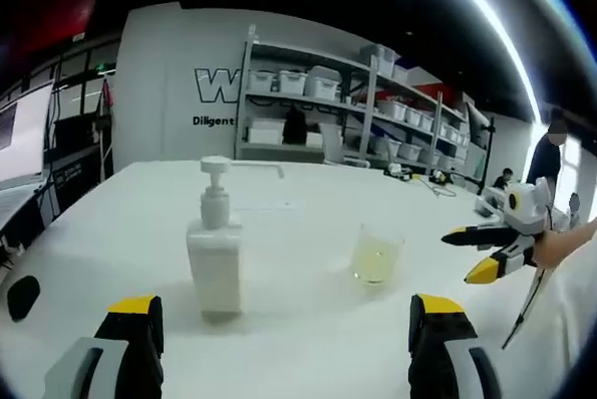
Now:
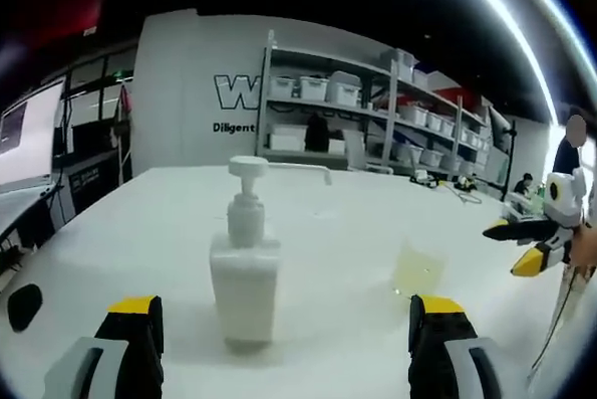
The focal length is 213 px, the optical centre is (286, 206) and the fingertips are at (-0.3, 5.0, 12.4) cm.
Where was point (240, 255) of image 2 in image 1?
[210, 236]
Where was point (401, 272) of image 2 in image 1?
[358, 256]
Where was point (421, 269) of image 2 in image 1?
[374, 253]
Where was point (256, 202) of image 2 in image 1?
[222, 193]
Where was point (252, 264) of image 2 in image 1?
[220, 243]
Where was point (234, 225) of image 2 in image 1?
[205, 212]
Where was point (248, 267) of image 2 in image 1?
[217, 245]
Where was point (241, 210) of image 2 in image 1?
[211, 200]
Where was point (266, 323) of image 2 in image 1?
[235, 294]
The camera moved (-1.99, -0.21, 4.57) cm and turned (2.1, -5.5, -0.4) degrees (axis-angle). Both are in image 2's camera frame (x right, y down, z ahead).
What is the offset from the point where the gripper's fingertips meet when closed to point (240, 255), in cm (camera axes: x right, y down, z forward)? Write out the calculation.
Same point in image 1: (210, 236)
Lens distortion: too large to triangulate
Depth ≈ 16.3 cm
Right of the camera ≈ -3.6 cm
Down from the camera ≈ 3.9 cm
Offset = (right, down, depth) - fingertips = (-3.6, 3.9, 16.3) - (-0.3, 5.0, 12.4) = (-3.3, -1.1, 3.9) cm
Would the fingertips close on that exact spot? no
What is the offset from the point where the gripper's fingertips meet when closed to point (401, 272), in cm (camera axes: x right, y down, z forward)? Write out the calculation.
Same point in image 1: (358, 256)
Lens distortion: too large to triangulate
Depth ≈ 27.5 cm
Right of the camera ≈ 17.3 cm
Down from the camera ≈ 9.9 cm
Offset = (right, down, depth) - fingertips = (17.3, 9.9, 27.5) - (-0.3, 5.0, 12.4) = (17.6, 4.9, 15.1) cm
Would the fingertips close on that exact spot? no
